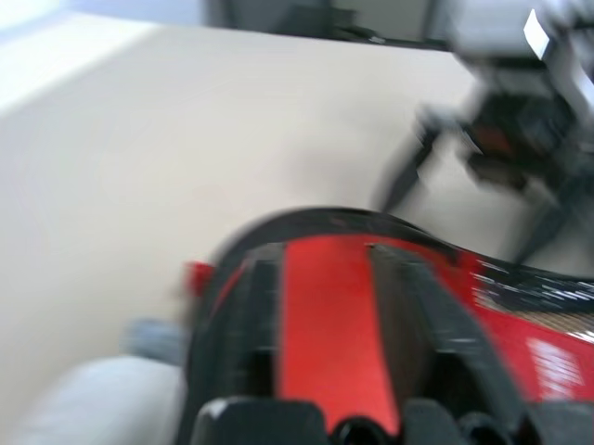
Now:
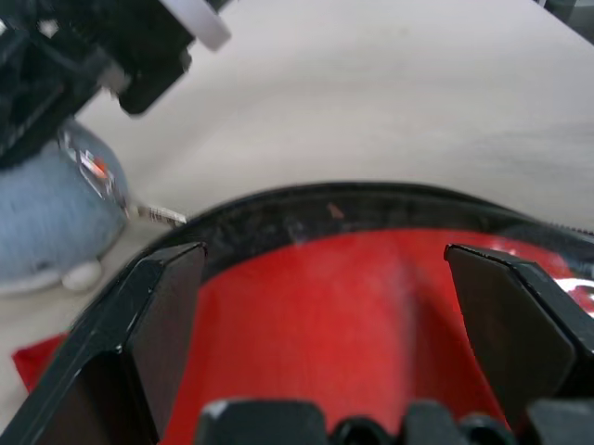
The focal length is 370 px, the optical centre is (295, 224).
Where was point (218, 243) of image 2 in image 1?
[276, 225]
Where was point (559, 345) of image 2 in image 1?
on the gripper
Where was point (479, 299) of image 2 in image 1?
on the gripper
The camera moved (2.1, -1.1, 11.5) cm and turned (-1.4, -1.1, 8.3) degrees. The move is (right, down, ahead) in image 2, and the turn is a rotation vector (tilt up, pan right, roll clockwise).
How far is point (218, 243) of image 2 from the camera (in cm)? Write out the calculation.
Match in image 1: (276, 225)
Lens distortion: small
Corrected for the turn = (276, 225) rotated by (1.4, 1.1, -8.3) degrees = (283, 218)
Disparity in x = 283 - 218 = 65 px
Pixels from centre = 283 - 295 = -12 px
Depth = (focal length × move right - pixels from centre × move ahead) / disparity = (370 × 2.1 - (-12) × 11.5) / 65 = (777 - (-138)) / 65 = 915 / 65 = 14.1 cm
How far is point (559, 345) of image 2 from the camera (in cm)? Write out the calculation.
Match in image 1: it moves with the camera, so can't triangulate
Estimated depth ≈ 6.2 cm
